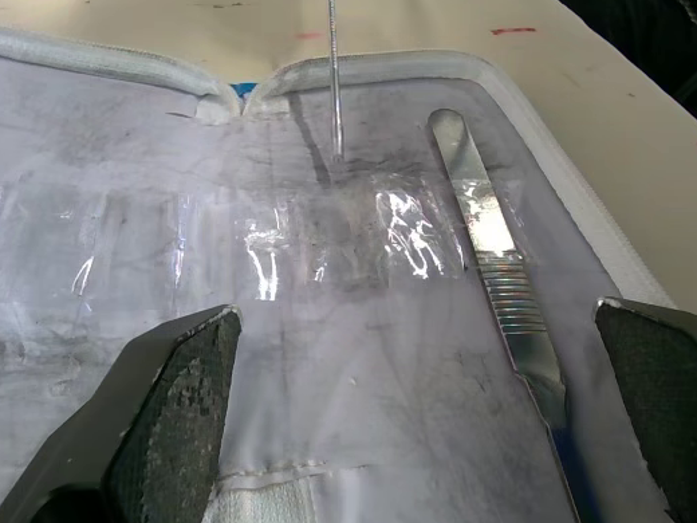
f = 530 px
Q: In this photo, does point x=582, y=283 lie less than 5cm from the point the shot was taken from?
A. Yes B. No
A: B.
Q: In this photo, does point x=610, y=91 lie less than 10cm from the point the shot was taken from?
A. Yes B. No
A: B.
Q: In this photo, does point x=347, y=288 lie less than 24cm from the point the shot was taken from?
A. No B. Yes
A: B.
